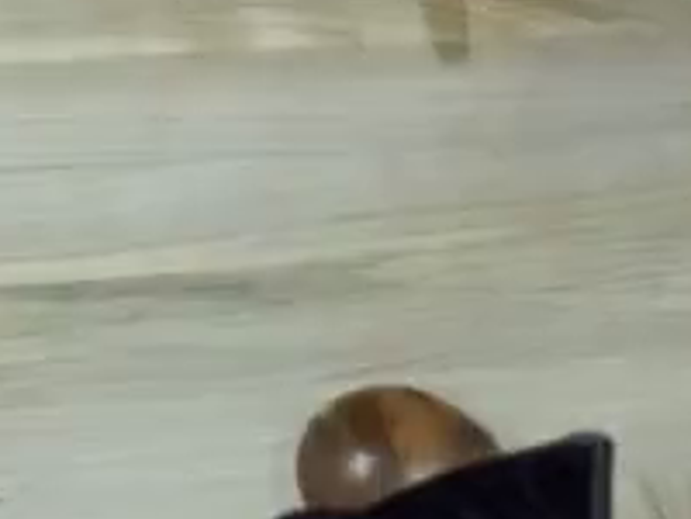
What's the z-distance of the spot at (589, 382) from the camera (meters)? 0.461 m
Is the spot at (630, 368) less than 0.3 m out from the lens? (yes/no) no
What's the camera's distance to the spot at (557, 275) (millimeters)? 478 mm
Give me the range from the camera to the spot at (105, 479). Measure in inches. 18.3 in
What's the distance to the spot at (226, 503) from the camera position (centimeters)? 45.8 cm
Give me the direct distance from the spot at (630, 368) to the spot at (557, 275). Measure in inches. 1.8 in
